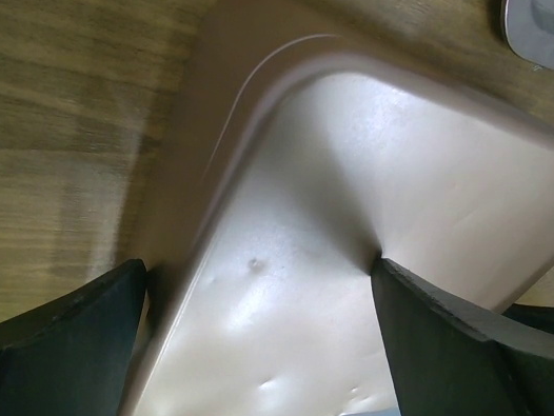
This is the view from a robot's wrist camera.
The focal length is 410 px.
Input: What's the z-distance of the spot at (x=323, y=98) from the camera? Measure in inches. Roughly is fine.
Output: 4 inches
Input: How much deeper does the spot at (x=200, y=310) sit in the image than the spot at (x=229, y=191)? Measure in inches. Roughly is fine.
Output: 1 inch
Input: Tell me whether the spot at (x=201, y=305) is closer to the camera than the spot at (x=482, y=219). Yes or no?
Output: Yes
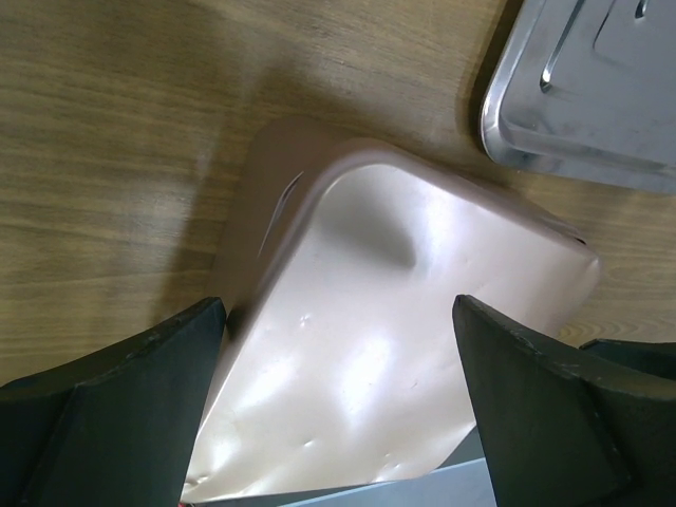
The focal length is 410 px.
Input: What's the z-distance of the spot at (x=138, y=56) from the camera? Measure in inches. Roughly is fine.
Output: 6 inches
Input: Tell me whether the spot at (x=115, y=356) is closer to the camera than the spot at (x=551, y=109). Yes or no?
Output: Yes
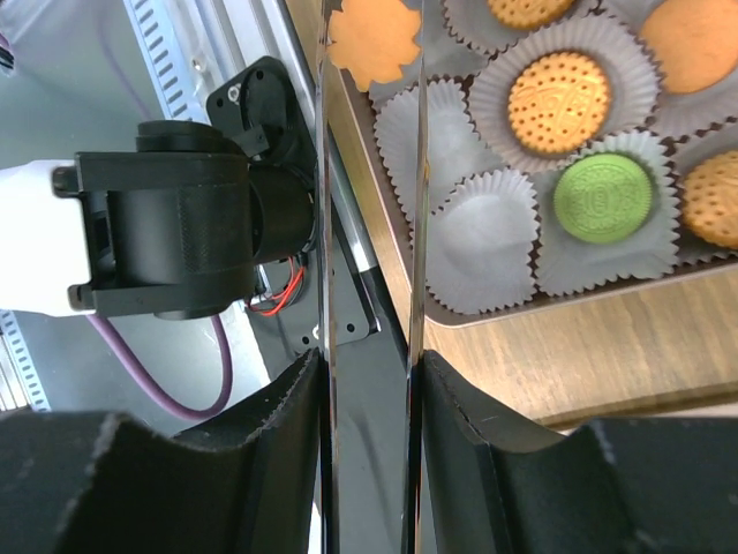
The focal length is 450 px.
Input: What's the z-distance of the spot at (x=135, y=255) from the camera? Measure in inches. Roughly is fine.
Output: 7 inches
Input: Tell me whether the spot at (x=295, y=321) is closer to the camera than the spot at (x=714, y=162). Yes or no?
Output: No
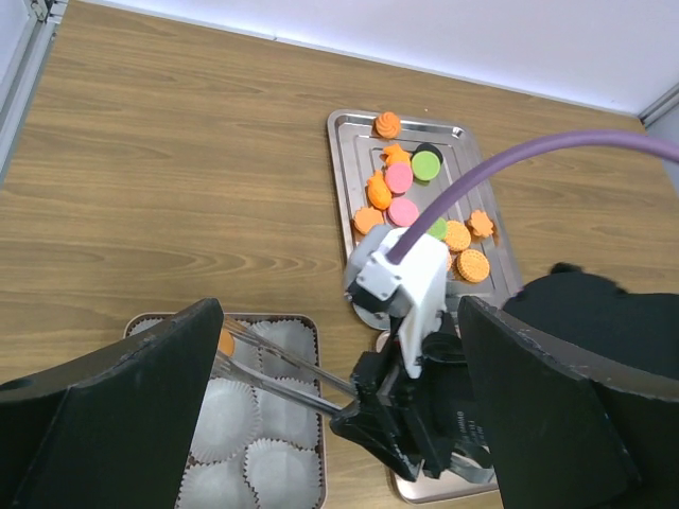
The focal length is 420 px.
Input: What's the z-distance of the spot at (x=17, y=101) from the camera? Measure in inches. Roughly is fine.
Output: 20 inches
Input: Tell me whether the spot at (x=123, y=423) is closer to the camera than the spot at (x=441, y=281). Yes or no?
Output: Yes
